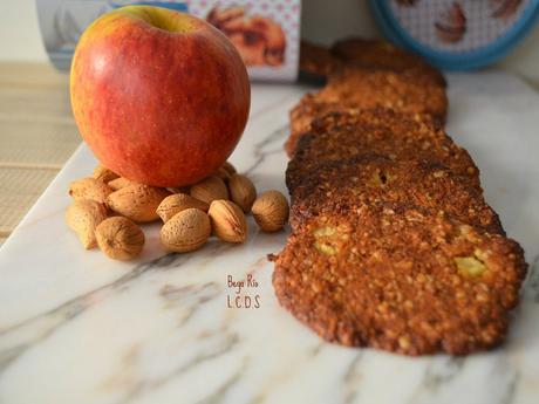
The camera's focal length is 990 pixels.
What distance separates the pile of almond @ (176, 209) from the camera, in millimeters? 440 millimeters
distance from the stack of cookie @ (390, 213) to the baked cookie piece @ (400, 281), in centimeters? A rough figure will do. 4 centimeters
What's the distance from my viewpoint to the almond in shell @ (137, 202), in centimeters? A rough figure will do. 44 centimeters
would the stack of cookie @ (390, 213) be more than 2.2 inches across Yes
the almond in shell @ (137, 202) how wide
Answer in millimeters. 17 millimeters
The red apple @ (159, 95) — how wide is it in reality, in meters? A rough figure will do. 0.08 meters
